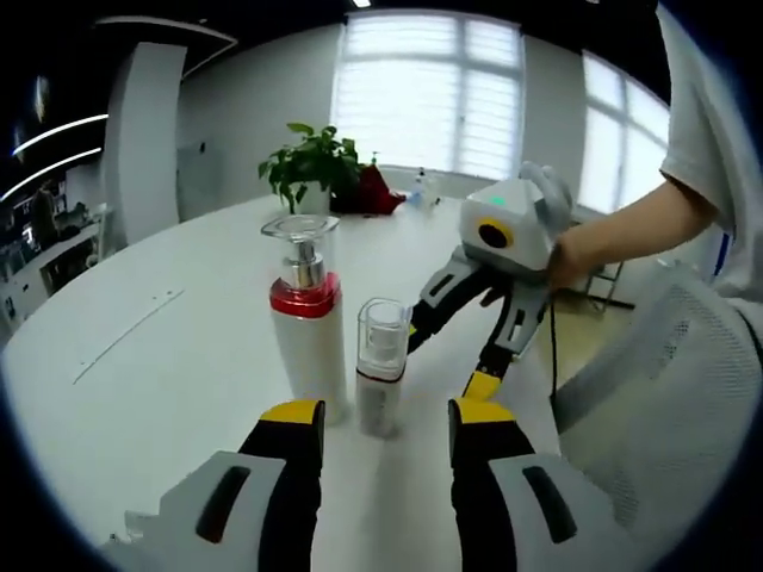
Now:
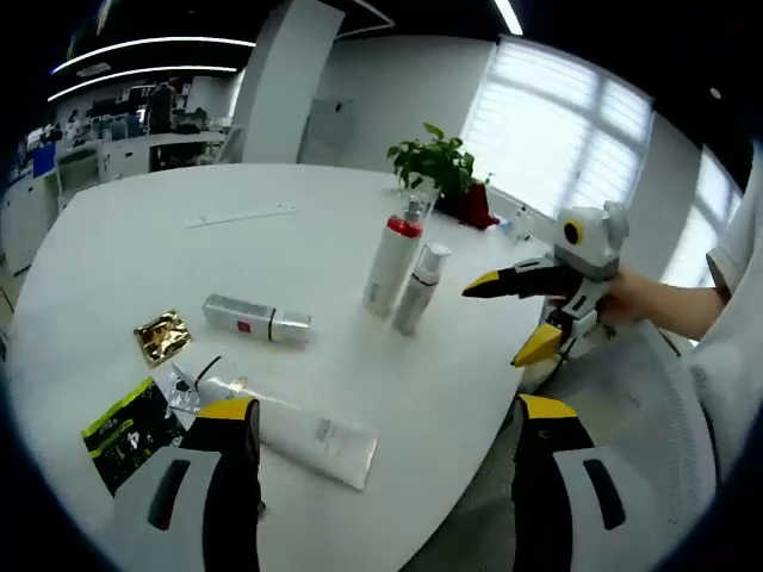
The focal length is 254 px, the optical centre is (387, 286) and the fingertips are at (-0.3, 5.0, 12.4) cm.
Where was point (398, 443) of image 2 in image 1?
out of view
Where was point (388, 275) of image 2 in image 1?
[316, 375]
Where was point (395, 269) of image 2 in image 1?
[322, 363]
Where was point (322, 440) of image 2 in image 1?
out of view
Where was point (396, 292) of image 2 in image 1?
[341, 390]
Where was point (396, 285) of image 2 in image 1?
[336, 384]
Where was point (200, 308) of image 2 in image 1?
out of view
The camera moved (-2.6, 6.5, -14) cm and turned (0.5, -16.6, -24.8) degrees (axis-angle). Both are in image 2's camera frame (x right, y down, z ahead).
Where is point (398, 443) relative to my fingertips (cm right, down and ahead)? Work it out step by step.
In image 1: out of view, so can't triangulate
Estimated depth ≈ 20.0 cm
Right of the camera ≈ 1.1 cm
Down from the camera ≈ 14.4 cm
From the fingertips = (right, down, depth) - fingertips = (1.1, 14.4, 20.0) - (-0.3, 5.0, 12.4) = (1.4, 9.4, 7.6) cm
If I closed now, would that point be between the fingertips? no
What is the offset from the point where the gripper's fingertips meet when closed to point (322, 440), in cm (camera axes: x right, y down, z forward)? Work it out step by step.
In image 1: out of view, so can't triangulate
Estimated depth ≈ 16.9 cm
Right of the camera ≈ -5.1 cm
Down from the camera ≈ 12.1 cm
From the fingertips = (right, down, depth) - fingertips = (-5.1, 12.1, 16.9) - (-0.3, 5.0, 12.4) = (-4.8, 7.1, 4.5) cm
If I closed now, would that point be between the fingertips? no
